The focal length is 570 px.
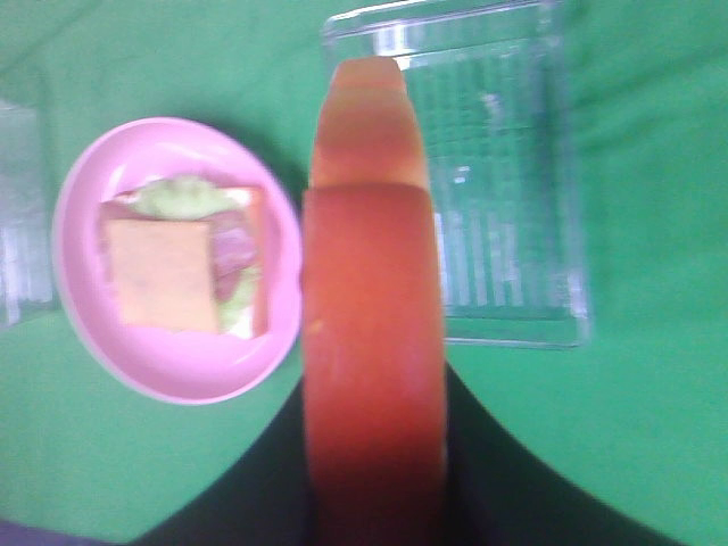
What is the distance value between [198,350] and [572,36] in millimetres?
324

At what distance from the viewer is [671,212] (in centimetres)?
32.1

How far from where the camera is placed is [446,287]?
14.27 inches

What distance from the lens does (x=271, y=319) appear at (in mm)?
400

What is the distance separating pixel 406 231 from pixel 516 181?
28.2 cm

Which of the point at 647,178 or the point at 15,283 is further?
the point at 15,283

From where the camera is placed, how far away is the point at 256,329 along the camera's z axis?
392mm

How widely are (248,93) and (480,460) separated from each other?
35.2 centimetres

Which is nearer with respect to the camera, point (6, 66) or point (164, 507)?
point (164, 507)

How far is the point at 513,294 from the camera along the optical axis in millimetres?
350

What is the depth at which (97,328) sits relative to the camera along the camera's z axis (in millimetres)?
425

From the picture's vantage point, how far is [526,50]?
0.336 meters

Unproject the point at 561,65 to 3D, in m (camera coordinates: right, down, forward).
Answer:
(0.114, -0.108, 0.331)

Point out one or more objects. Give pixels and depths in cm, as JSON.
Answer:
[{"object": "plate", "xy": [92, 342], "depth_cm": 41.9}]

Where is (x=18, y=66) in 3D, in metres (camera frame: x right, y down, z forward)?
(-0.270, -0.145, 0.448)

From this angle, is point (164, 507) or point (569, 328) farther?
point (569, 328)

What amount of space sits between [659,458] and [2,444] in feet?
1.732

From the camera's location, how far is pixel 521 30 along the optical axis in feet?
1.102
